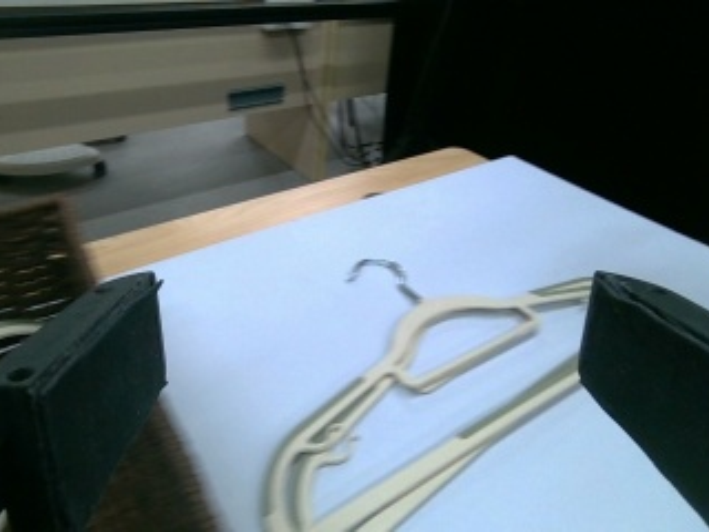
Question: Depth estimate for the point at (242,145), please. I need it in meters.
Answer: 2.103m

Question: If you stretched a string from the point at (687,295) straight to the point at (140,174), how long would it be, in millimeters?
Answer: 1787mm

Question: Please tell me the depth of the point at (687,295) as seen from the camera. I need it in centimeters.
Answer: 50.2cm

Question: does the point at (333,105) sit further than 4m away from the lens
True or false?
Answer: false

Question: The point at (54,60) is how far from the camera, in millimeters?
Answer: 1159mm

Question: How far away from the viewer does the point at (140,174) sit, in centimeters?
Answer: 180.4cm

